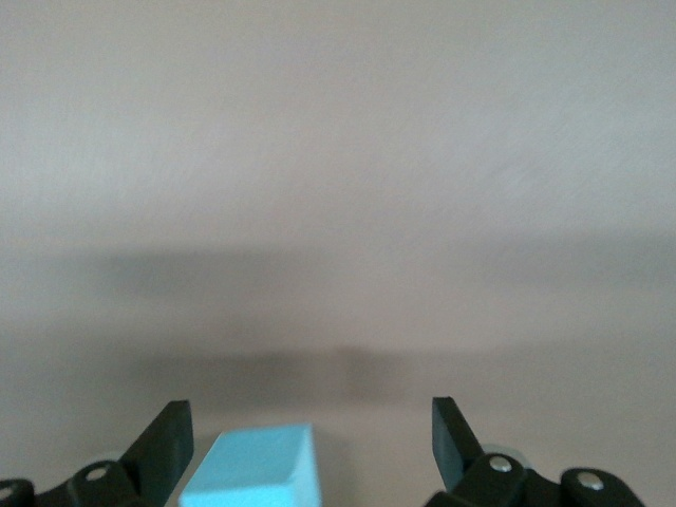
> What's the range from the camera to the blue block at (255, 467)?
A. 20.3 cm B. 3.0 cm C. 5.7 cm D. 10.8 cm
A. 20.3 cm
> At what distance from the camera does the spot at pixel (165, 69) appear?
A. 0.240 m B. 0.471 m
A. 0.240 m
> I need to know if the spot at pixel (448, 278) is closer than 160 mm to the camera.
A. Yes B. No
B. No
